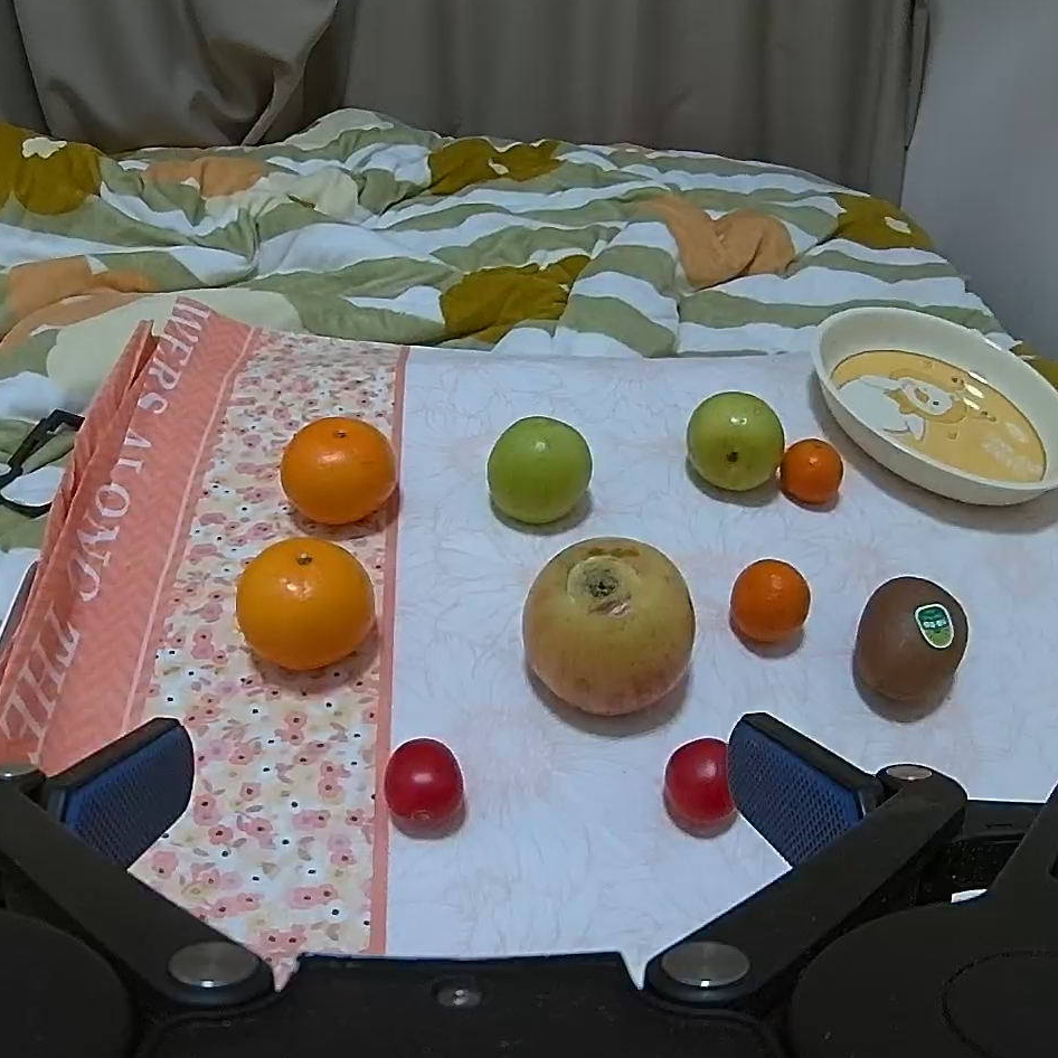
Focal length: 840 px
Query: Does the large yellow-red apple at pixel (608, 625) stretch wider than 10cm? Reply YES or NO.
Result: NO
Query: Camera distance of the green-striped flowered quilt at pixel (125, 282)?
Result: 95.5cm
